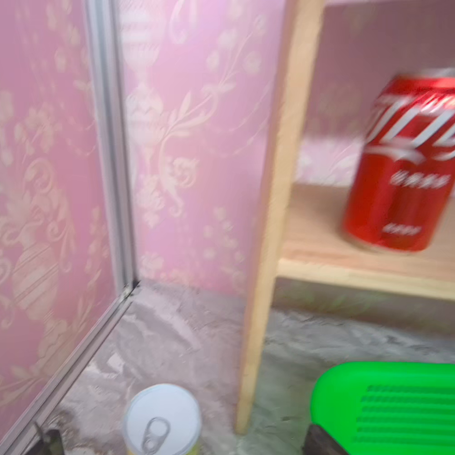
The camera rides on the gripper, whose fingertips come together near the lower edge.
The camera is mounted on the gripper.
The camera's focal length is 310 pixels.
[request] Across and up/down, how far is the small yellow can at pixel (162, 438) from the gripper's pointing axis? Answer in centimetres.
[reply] left by 2.1 cm and down by 17.0 cm
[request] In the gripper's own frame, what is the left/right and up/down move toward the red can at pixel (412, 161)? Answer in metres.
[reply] right by 0.149 m and up by 0.056 m
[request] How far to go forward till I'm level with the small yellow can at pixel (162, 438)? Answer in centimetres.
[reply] 12.2 cm
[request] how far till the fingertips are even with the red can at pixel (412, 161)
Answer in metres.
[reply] 0.145 m
